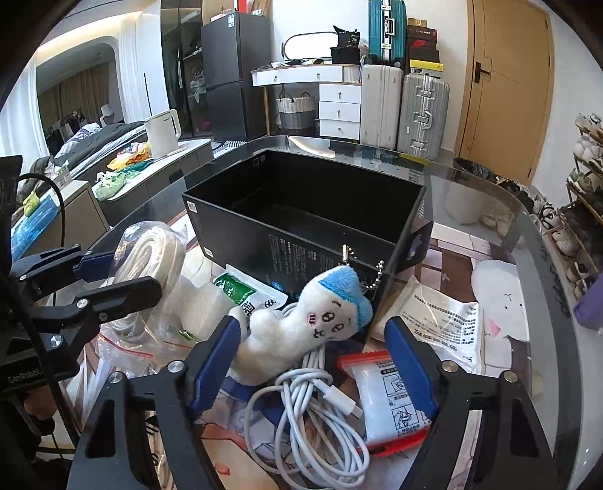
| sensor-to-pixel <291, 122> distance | 1.755 metres |
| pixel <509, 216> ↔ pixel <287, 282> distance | 0.430 metres |
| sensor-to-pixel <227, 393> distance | 0.125 metres |
